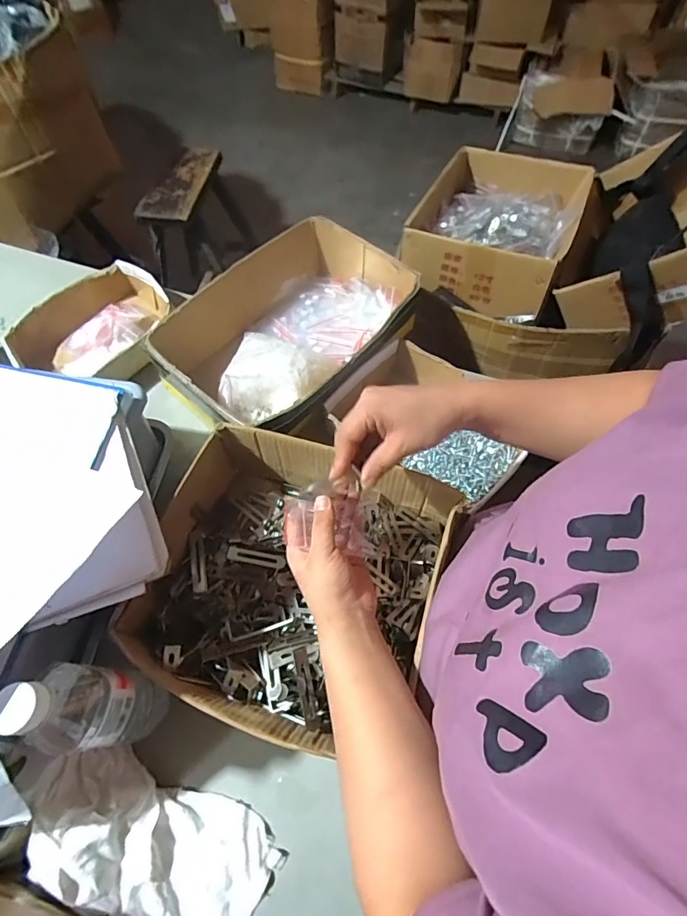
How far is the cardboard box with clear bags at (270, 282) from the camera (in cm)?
67.4
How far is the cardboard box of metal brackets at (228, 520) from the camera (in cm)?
50.9
